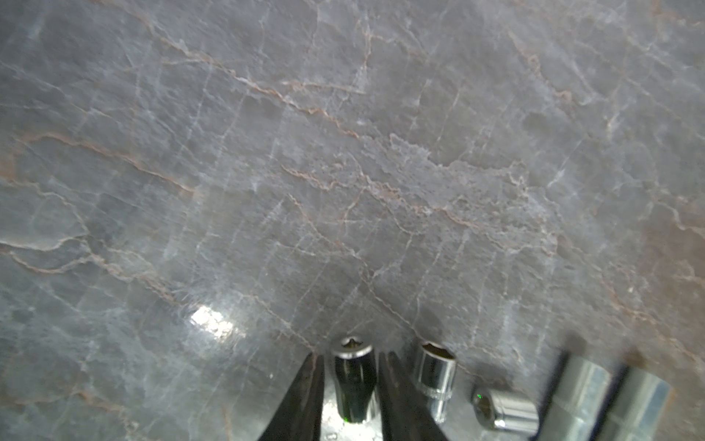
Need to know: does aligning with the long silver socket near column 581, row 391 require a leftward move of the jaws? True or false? False
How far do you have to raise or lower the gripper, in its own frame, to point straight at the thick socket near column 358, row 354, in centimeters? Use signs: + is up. 0.7
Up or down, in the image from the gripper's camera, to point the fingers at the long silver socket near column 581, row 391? down
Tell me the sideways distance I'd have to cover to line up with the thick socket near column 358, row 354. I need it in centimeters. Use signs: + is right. 0.3
